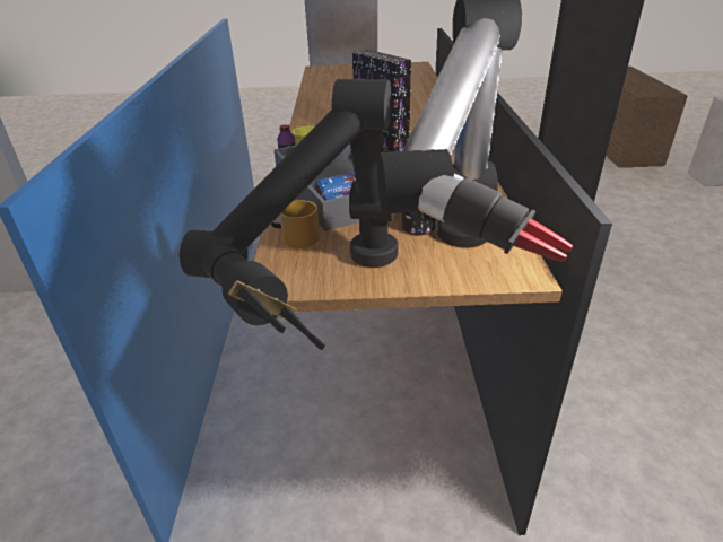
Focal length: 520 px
Q1. What's the depth to the point at <306, 315>? No need to be exact.
A1. That's 2.4 m.

Q2. What's the depth to the mug at <301, 227>? No need to be exact.
A2. That's 1.1 m.

Q3. What's the depth to the point at <461, 45>? No need to be exact.
A3. That's 0.9 m.

Q4. What's the depth to the point at <180, 297>? No need to be exact.
A4. That's 1.7 m.

Q5. What's the depth to the point at <112, 486>? No need to be exact.
A5. That's 1.7 m.

Q6. What's the depth to the point at <176, 61>? No need to be exact.
A6. That's 1.8 m.

Q7. In this picture, how far from the camera is the point at <447, 250>? No need to be exact.
A7. Roughly 1.1 m from the viewpoint.

Q8. Could you estimate how far the point at <342, 188> is from the camera? No need to be exact.
A8. Close to 1.3 m.

